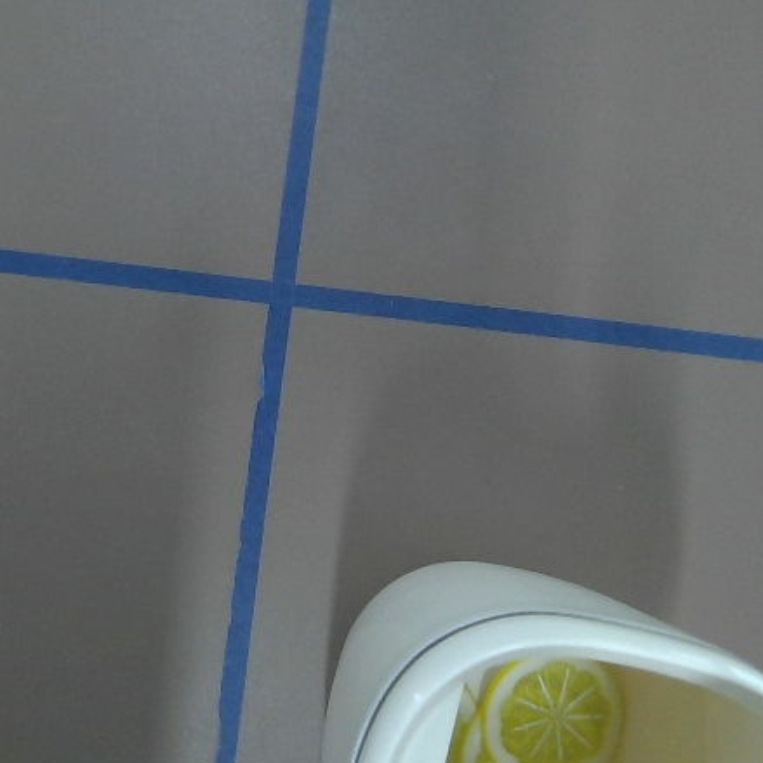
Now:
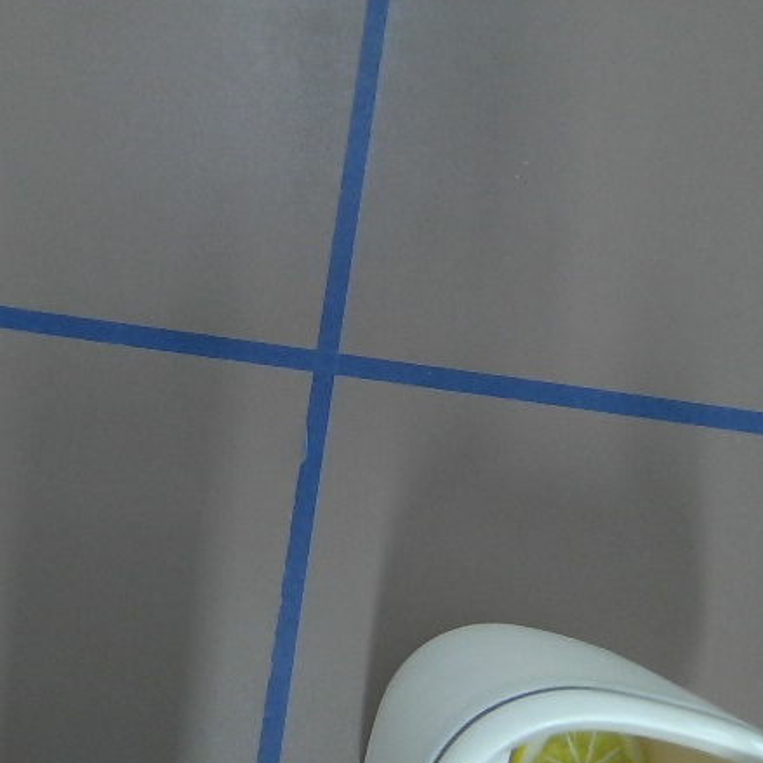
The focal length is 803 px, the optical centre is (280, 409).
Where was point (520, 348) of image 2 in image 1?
[487, 275]
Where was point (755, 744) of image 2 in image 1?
[730, 669]
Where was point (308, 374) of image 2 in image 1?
[264, 307]
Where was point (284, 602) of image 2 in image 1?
[243, 546]
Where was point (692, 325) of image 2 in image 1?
[667, 247]
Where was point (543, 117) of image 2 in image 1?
[508, 28]
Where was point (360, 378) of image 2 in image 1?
[319, 309]
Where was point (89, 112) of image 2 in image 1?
[25, 31]
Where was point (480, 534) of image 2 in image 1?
[447, 471]
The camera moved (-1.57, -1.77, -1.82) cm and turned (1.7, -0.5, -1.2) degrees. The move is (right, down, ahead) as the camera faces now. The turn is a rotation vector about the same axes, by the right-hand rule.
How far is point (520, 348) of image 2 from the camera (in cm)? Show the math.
Match in image 1: (487, 275)
Lens distortion: small
With the camera's turn undone = (487, 275) rotated by (-1.7, 0.5, 1.2) degrees = (496, 304)
Parallax in y = 304 - 348 = -44 px
Pixels from centre = 304 - 409 = -105 px
Depth = (focal length * move down - pixels from centre * move ahead) / parallax = (803 * (-1.77) - (-105) * (-1.82)) / (-44) = (-1421.31 - 191.1) / (-44) = -1612.41 / (-44) = 36.6 cm
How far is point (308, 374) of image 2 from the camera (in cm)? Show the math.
Match in image 1: (264, 307)
Lens distortion: small
With the camera's turn undone = (264, 307) rotated by (-1.7, 0.5, 1.2) degrees = (273, 331)
Parallax in y = 331 - 374 = -43 px
Pixels from centre = 331 - 409 = -78 px
Depth = (focal length * move down - pixels from centre * move ahead) / parallax = (803 * (-1.77) - (-78) * (-1.82)) / (-43) = (-1421.31 - 141.96) / (-43) = -1563.27 / (-43) = 36.4 cm
